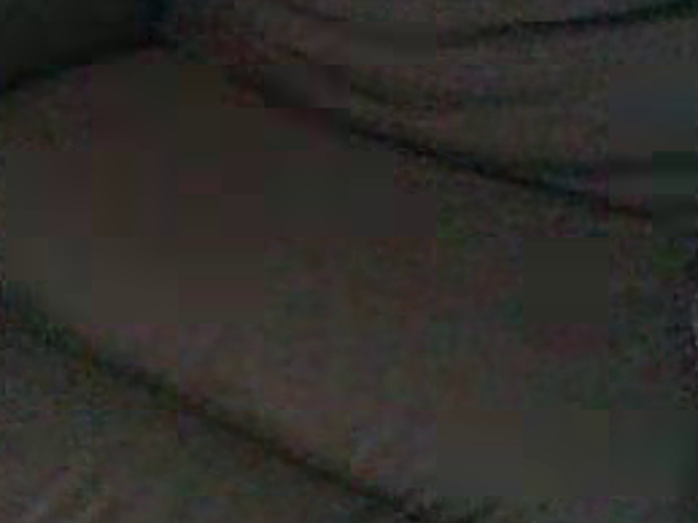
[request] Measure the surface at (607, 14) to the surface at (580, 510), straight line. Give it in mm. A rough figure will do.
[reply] That's roughly 349 mm.
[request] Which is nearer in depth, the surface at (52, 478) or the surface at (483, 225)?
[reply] Going with the surface at (52, 478).
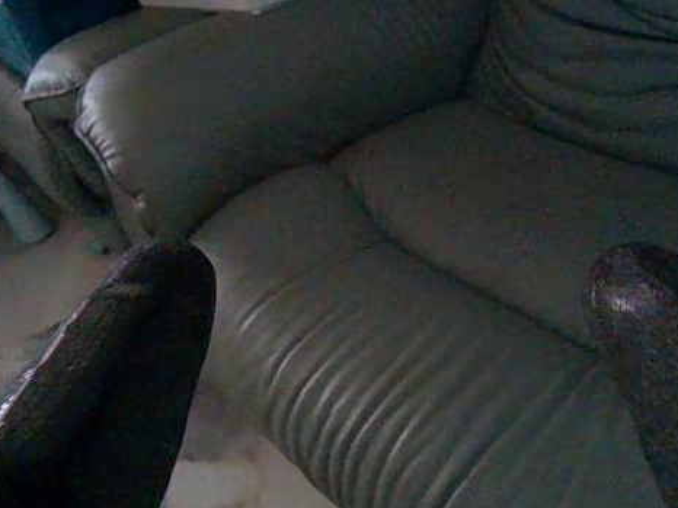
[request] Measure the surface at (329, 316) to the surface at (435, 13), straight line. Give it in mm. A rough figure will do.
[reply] That's roughly 516 mm.
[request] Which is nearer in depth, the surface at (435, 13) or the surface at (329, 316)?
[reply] Going with the surface at (329, 316).
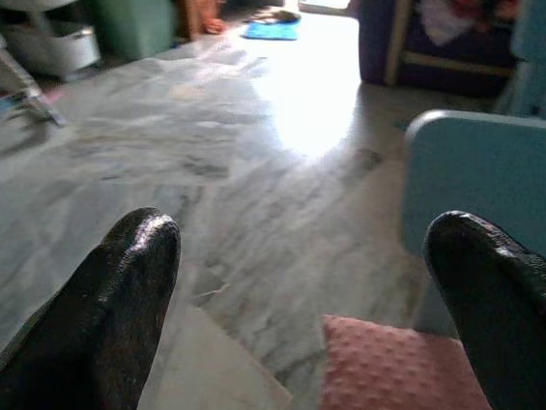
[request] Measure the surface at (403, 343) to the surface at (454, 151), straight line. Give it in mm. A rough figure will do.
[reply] That's roughly 274 mm.
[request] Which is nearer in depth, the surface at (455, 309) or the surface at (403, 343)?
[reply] Going with the surface at (455, 309).
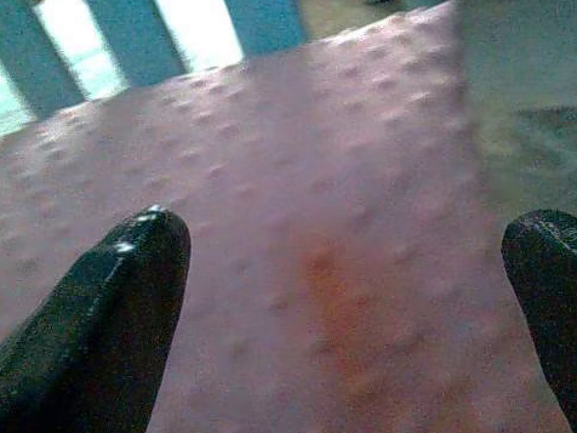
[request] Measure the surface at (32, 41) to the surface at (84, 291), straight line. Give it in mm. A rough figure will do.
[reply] That's roughly 365 mm.
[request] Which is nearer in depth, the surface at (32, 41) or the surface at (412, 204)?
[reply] Going with the surface at (412, 204).
